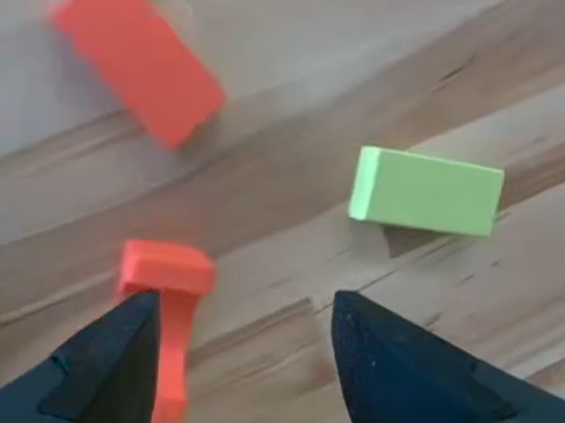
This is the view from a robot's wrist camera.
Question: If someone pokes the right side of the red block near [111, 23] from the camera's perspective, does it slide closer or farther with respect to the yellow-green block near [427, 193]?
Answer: Farther.

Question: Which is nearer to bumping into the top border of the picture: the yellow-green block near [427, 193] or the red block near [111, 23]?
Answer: The red block.

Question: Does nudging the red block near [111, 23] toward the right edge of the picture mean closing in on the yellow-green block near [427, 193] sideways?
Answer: Yes.

